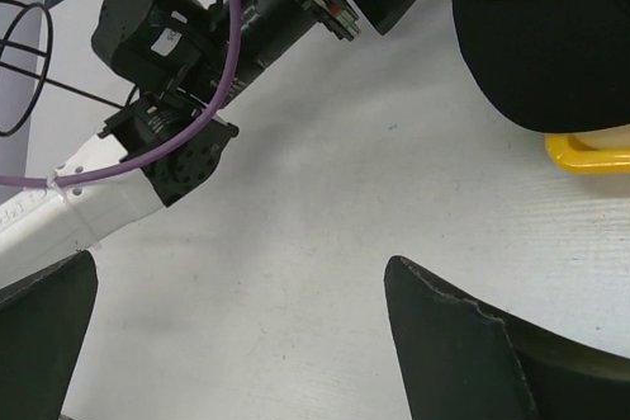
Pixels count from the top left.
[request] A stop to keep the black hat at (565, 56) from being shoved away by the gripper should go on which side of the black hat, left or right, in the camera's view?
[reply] right
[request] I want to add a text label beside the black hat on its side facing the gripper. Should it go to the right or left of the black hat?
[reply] left
